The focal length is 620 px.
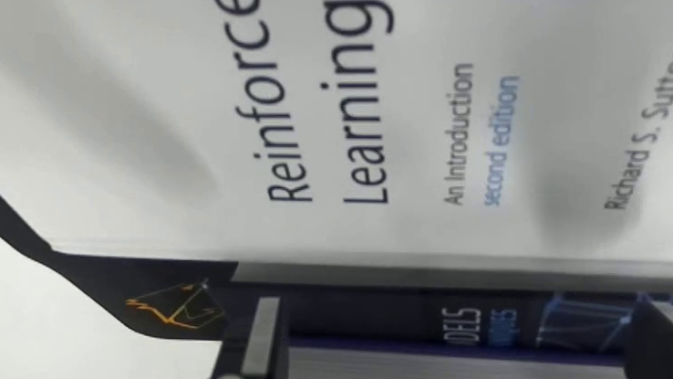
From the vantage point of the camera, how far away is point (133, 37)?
0.402 feet

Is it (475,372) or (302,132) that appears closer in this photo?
(302,132)

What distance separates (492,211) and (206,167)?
0.070 m

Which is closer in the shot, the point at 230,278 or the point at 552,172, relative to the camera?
the point at 552,172

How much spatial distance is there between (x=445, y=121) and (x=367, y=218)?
4.1cm

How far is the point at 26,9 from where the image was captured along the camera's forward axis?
4.73 inches

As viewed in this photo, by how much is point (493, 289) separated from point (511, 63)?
7.7cm

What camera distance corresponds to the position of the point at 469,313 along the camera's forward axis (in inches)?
7.13

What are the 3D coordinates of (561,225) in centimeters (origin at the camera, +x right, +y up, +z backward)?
(5.5, -0.9, -15.3)

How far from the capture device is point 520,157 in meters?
0.136

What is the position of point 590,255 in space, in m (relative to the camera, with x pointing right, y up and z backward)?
(0.066, -0.017, -0.162)

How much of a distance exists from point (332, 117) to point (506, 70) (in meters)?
0.036

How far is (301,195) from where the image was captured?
15.7cm

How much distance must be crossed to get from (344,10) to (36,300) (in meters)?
0.322

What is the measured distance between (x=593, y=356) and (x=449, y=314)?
50mm

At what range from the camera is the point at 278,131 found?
139 millimetres

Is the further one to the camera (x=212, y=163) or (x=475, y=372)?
(x=475, y=372)

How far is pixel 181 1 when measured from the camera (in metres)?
0.114

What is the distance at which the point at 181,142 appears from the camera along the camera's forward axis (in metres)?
0.146

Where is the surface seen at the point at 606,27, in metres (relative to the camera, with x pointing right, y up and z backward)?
(0.045, 0.027, -0.108)

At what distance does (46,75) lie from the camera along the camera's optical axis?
134 millimetres

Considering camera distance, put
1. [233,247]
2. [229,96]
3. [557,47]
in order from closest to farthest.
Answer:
[557,47] → [229,96] → [233,247]

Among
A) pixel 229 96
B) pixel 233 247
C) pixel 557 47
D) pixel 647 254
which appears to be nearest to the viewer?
pixel 557 47
